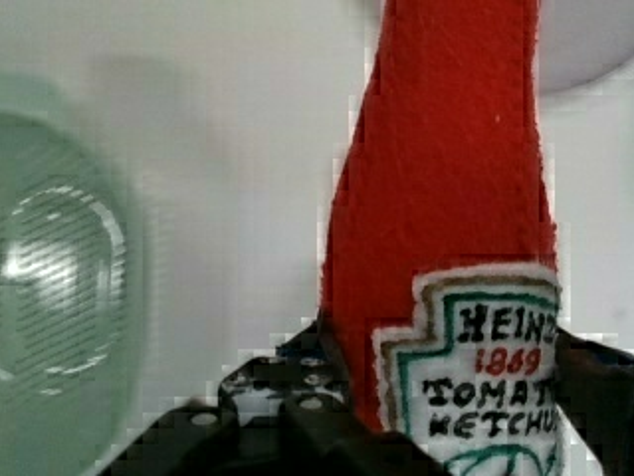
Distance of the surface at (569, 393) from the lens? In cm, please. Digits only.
15.1
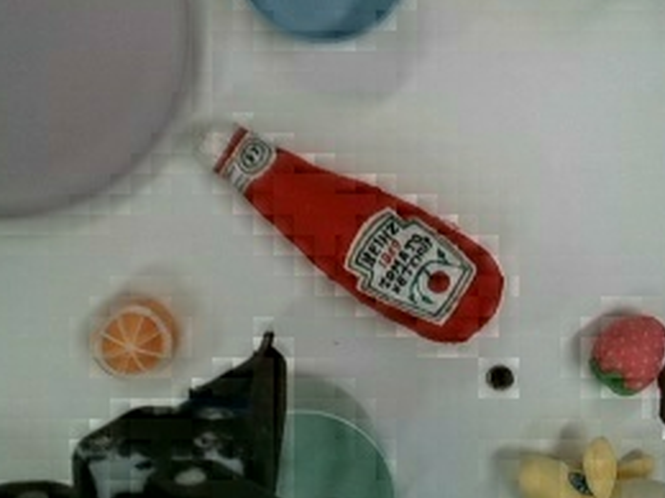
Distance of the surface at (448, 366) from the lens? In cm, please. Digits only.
51.7
